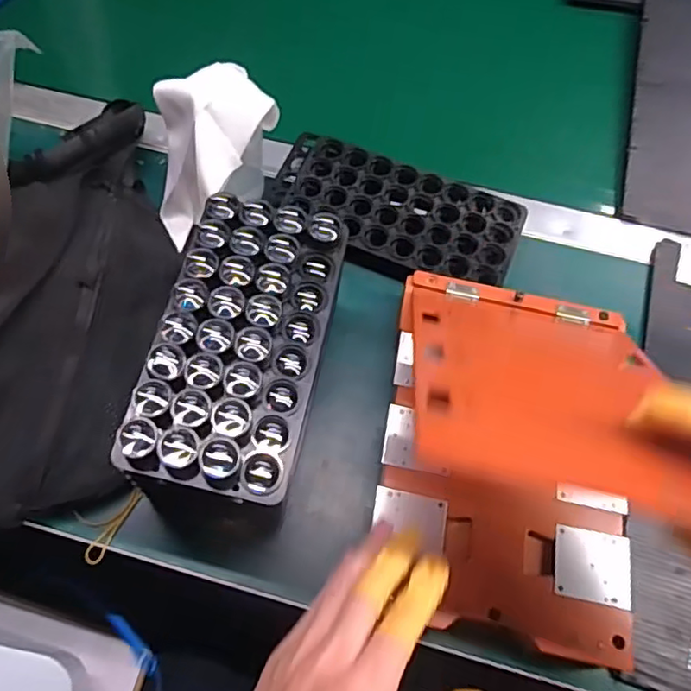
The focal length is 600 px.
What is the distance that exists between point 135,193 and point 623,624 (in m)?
0.488

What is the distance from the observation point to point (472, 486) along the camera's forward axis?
41.5cm

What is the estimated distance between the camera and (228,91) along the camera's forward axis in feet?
1.445

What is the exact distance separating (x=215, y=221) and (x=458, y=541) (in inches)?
10.32

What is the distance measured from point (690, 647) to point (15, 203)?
1.929 feet

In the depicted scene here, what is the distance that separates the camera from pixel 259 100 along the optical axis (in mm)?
448

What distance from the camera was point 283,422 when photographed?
0.349m

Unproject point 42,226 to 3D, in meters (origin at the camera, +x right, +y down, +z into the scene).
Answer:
(-0.247, -0.096, 0.467)

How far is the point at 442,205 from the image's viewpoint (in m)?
0.525

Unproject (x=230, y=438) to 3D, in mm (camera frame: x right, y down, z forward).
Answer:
(-66, 52, 328)

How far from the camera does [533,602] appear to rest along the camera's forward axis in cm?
38.8

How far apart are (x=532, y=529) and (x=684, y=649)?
5.00 inches

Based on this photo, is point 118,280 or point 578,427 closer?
point 578,427

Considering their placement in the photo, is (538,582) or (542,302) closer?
(538,582)

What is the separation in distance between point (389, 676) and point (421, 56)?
73.1 centimetres

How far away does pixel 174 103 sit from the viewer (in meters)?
0.449

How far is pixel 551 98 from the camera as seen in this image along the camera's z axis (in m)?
0.744

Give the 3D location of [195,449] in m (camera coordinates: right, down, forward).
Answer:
(-0.086, 0.059, 0.328)

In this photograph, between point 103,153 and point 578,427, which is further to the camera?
point 103,153

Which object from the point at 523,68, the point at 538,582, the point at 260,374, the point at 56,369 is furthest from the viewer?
the point at 523,68

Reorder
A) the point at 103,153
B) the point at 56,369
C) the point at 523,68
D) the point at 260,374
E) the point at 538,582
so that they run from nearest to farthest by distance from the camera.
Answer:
the point at 260,374 < the point at 538,582 < the point at 56,369 < the point at 103,153 < the point at 523,68

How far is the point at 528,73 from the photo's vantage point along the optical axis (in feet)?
2.454

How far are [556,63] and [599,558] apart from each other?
576mm
